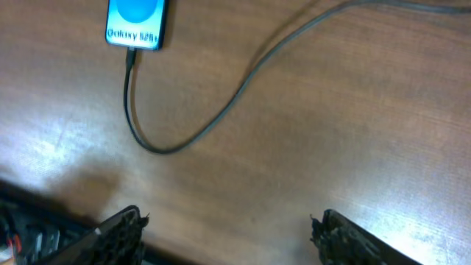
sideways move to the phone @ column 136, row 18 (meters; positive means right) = -0.116
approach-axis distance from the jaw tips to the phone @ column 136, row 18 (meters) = 0.238
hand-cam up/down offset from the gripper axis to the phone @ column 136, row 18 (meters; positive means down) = -0.076
